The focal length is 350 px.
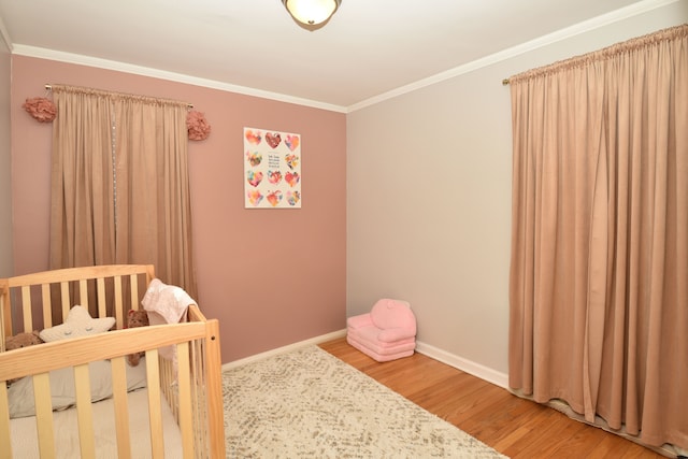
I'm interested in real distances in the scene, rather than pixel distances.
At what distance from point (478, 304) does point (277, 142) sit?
2.22m

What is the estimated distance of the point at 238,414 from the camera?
230 cm

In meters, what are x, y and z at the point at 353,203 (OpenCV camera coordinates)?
(0.10, -0.28, 3.77)

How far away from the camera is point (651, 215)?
1854 millimetres

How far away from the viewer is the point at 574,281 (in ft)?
7.06

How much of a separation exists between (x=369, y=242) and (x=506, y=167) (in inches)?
60.8

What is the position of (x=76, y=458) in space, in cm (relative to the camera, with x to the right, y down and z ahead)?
(-95, 82, 125)

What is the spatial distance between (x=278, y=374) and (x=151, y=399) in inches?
73.4

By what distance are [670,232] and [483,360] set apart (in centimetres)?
148

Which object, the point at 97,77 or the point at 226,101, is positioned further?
the point at 226,101

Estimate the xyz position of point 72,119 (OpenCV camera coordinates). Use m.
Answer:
(-1.78, -0.72, 2.31)

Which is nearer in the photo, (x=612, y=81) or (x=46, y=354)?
(x=46, y=354)

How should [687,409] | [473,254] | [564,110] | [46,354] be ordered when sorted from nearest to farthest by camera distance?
[46,354] < [687,409] < [564,110] < [473,254]

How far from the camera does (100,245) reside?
239 cm

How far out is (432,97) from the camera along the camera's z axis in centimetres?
293

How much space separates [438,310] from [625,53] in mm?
2113

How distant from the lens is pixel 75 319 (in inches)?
77.5

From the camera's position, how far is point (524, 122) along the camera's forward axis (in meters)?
2.32

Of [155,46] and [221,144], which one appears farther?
[221,144]

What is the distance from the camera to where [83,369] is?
1.01 metres

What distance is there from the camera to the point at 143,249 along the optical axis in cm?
255

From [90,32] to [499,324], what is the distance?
326cm

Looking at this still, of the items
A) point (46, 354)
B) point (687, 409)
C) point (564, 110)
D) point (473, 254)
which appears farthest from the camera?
point (473, 254)
